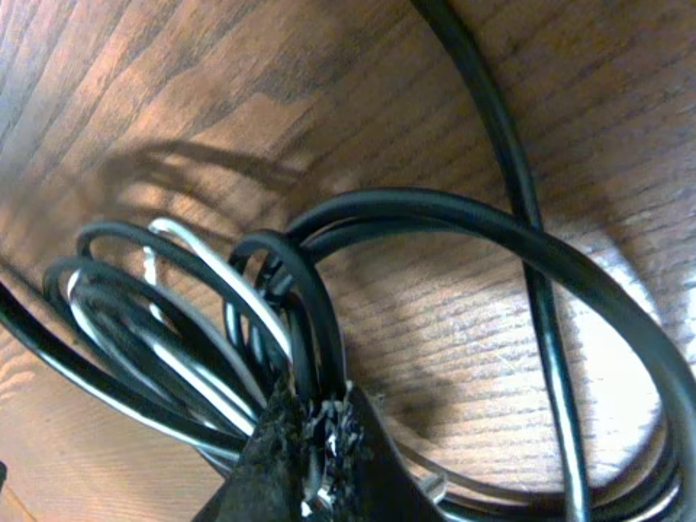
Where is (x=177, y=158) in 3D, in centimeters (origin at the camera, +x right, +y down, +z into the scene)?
(-5.0, -3.0, 13.4)

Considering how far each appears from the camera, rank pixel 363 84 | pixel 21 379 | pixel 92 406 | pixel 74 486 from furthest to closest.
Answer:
pixel 74 486
pixel 21 379
pixel 92 406
pixel 363 84

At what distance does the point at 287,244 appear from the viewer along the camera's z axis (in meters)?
0.10

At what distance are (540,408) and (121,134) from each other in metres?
0.14

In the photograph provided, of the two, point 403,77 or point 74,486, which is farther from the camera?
point 74,486

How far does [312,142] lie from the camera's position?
109 mm

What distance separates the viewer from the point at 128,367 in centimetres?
12.6

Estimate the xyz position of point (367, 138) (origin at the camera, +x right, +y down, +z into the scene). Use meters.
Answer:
(0.004, -0.026, 0.102)

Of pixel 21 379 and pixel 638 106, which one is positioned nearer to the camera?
pixel 638 106

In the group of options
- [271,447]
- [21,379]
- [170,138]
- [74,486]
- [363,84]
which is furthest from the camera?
[74,486]

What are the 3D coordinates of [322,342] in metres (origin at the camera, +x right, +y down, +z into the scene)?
(-0.005, 0.017, 0.097)

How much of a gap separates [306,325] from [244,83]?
0.194 ft

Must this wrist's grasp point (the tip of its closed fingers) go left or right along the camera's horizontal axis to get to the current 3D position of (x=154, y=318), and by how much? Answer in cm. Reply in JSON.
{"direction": "left", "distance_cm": 4.3}

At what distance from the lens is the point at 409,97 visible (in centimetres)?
9.4

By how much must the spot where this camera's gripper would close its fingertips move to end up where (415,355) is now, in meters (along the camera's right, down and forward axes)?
(0.026, -0.010, 0.030)

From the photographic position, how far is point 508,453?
125 mm

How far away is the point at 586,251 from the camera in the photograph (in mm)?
92

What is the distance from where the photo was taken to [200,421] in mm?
124

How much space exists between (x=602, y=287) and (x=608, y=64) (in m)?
0.04

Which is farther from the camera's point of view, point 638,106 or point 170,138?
point 170,138

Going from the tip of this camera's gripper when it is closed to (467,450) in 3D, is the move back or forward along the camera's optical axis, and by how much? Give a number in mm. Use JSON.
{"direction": "forward", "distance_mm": 38}

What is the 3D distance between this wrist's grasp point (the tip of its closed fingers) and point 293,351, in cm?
1.7

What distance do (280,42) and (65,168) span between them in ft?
0.37

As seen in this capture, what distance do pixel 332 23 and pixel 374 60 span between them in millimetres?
11

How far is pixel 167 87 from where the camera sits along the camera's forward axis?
12.3 centimetres

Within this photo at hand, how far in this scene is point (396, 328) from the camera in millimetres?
124

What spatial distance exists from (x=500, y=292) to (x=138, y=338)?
92mm
